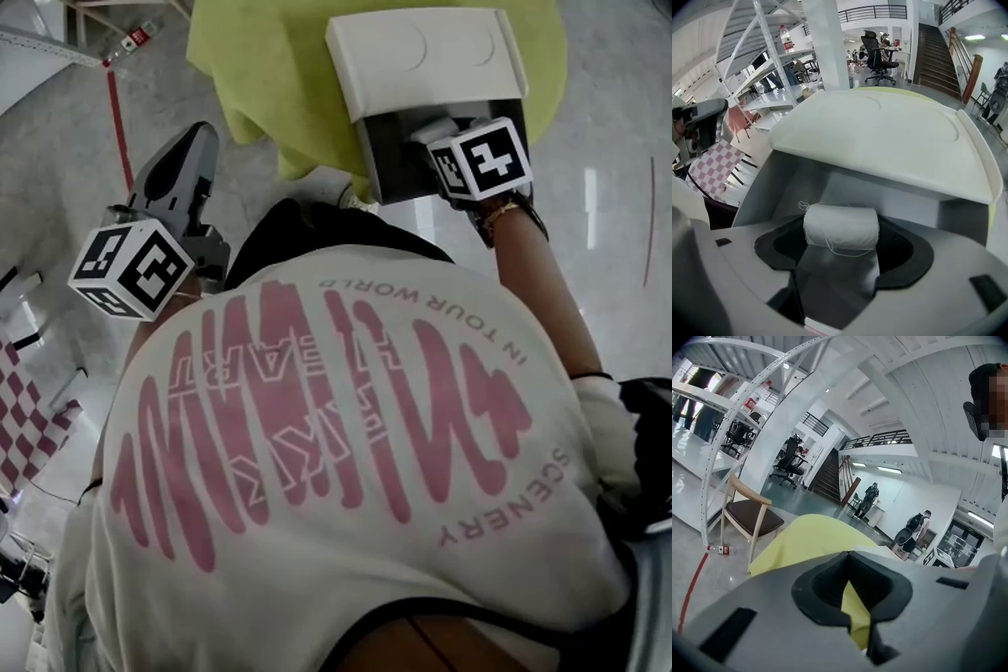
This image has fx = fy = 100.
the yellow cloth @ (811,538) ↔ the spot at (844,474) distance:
4.62 metres
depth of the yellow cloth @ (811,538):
0.34 metres
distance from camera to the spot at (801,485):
3.04 metres
